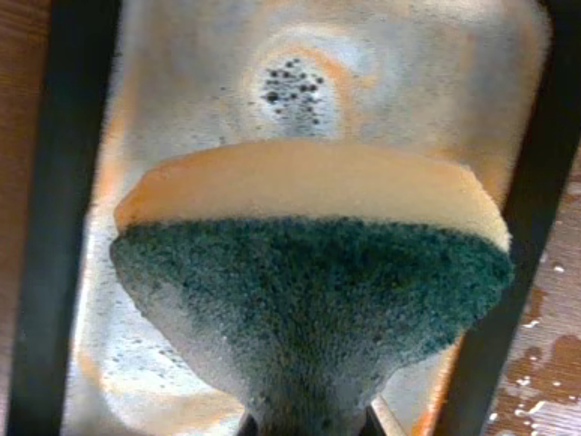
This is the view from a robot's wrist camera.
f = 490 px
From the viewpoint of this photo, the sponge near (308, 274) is 0.063 m away.
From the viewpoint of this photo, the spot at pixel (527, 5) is 0.191 m away.
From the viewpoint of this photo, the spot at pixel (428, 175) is 0.070 m away.
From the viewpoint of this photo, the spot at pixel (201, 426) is 0.238 m away.
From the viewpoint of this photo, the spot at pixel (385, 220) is 0.061 m away.
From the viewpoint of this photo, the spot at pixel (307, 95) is 0.206 m away.
